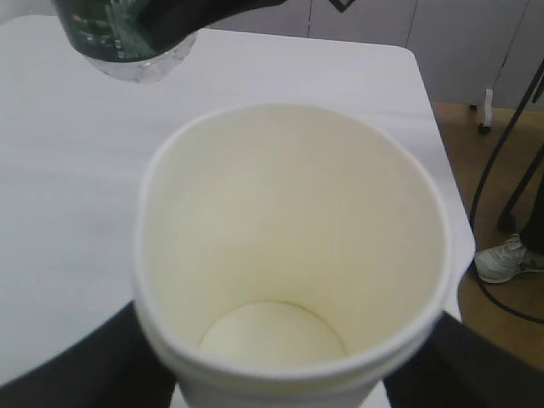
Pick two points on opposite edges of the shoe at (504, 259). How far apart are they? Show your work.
Real span ≈ 17.0 cm
Opposite edges: (477, 267), (531, 252)
Span in the image = √((531 - 477)² + (267 - 252)²) = 56 px
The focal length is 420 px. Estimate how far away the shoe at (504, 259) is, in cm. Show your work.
Distance = focal length × real span / span in the image = 420 × 17.0 / 56 = 127.5 cm
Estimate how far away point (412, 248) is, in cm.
9.6
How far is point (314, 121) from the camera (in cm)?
10.8
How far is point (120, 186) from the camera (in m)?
0.350
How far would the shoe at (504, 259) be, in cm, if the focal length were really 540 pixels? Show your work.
Distance = focal length × real span / span in the image = 540 × 17.0 / 56 = 163.9 cm
